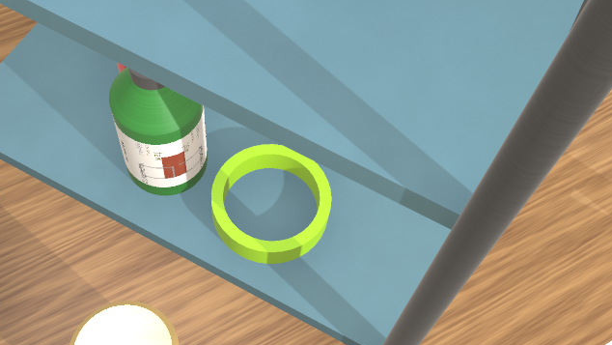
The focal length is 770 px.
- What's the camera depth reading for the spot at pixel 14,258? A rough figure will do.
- Approximately 611 mm.
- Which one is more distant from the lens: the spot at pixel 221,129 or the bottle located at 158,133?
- The spot at pixel 221,129 is the more distant one.
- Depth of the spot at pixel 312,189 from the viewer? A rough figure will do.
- Roughly 636 mm from the viewpoint.
